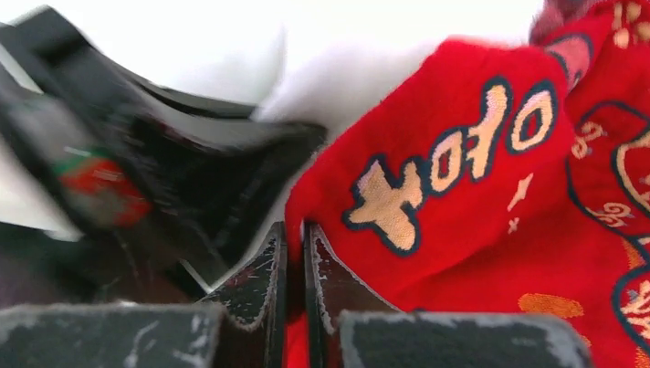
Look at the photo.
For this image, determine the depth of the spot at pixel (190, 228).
The depth is 11.2 centimeters.

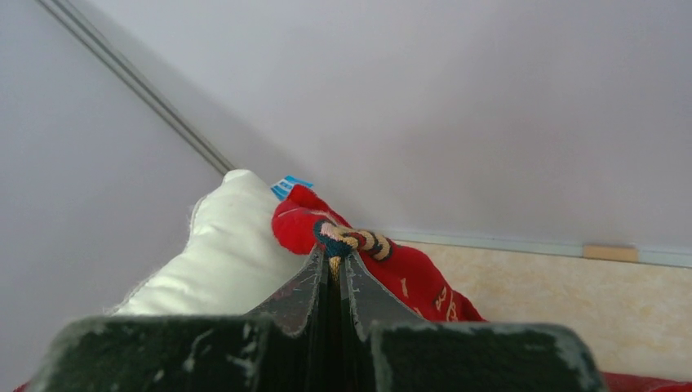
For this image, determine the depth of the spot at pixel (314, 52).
The depth is 53.4 centimeters.

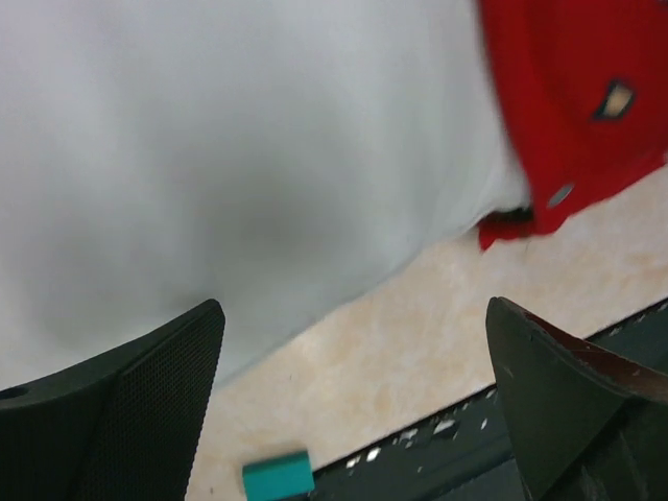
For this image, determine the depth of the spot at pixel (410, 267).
The depth is 34.0 centimeters.

